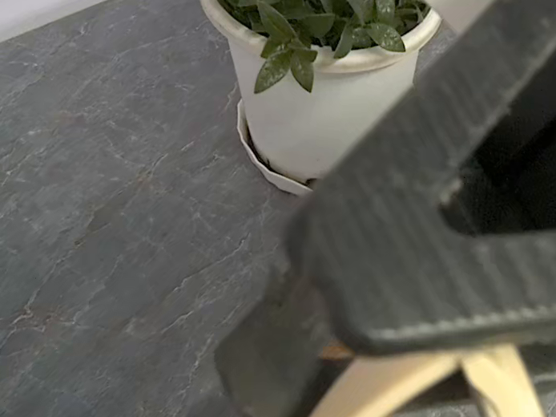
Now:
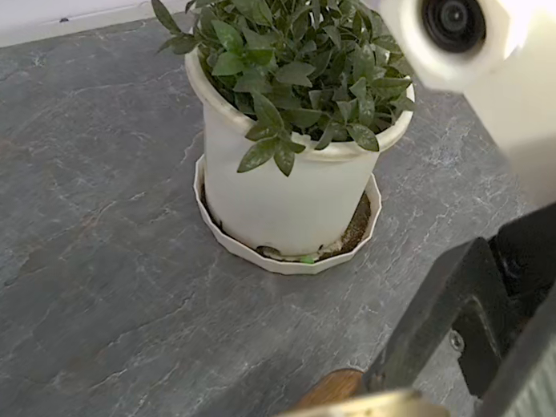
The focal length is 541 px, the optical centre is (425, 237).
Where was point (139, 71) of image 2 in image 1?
[177, 24]
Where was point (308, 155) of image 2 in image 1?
[330, 66]
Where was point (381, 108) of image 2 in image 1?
[406, 6]
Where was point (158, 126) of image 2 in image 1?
[200, 75]
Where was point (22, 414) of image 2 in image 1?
[103, 360]
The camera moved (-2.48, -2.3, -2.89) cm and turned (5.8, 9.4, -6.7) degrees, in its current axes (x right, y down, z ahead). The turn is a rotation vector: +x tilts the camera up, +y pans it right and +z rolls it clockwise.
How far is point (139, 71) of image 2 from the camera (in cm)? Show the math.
In image 1: (177, 24)
Lens distortion: small, but non-square pixels can throw off triangulation
Depth ≈ 54.1 cm
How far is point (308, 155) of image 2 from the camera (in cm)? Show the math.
In image 1: (330, 66)
Lens distortion: small, but non-square pixels can throw off triangulation
Depth ≈ 35.4 cm
